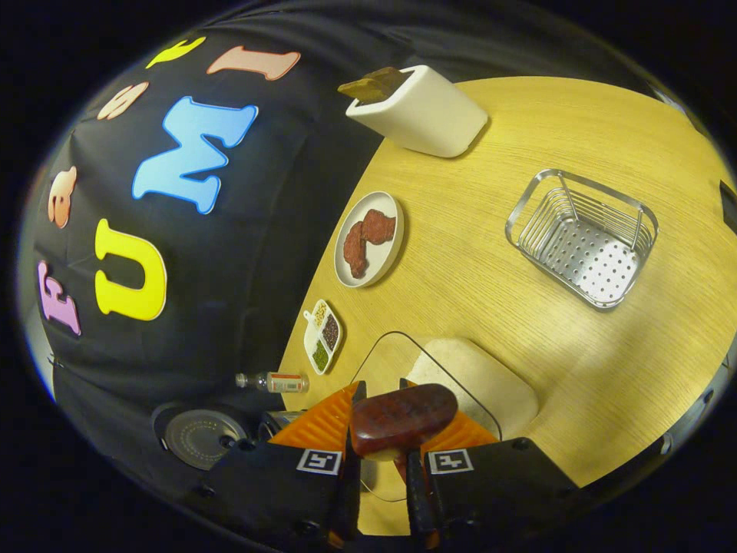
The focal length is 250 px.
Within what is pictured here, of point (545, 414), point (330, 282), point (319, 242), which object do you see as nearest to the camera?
point (545, 414)

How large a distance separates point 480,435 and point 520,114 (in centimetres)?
42.4

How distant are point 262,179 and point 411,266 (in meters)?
0.516

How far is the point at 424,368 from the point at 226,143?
75.8 cm

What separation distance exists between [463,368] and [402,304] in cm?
16.3

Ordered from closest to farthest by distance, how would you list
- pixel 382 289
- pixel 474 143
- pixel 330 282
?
pixel 474 143 < pixel 382 289 < pixel 330 282

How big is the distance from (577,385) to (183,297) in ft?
2.944

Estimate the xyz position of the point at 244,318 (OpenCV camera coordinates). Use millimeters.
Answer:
(-404, 151, 723)

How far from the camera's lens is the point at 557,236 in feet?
0.623

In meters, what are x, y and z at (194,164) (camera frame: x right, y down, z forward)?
(-0.495, -0.355, 0.495)

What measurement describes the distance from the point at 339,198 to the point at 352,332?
0.459 metres

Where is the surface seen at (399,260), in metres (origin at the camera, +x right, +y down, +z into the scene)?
(0.050, -0.029, 0.401)

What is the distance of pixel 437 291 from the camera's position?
1.057 ft

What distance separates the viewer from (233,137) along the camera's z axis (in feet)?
1.683

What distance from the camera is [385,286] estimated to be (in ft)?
1.370

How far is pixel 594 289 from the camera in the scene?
5.83 inches

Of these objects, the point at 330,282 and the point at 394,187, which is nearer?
the point at 394,187

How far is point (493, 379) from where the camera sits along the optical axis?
0.198m

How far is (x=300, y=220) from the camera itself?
2.265ft

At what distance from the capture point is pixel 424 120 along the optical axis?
26.0 cm

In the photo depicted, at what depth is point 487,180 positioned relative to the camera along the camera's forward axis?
0.927ft

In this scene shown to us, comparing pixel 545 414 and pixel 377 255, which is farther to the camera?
pixel 377 255
